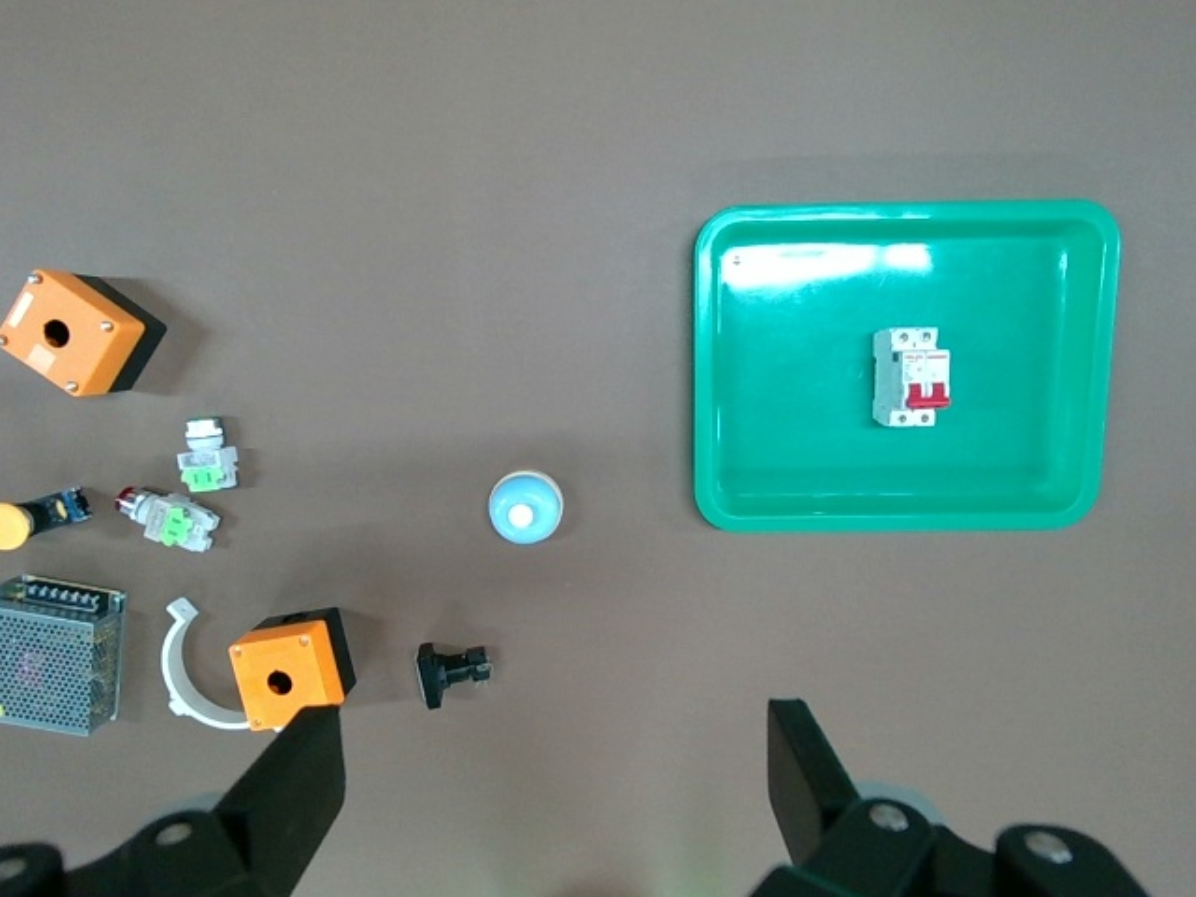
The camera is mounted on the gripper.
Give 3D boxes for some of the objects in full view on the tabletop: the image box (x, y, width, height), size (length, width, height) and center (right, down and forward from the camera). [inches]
- black plastic part: [417, 643, 74, 67], [2.3, 1.8, 1.5], [-5.0, 7.9, 25.5] in

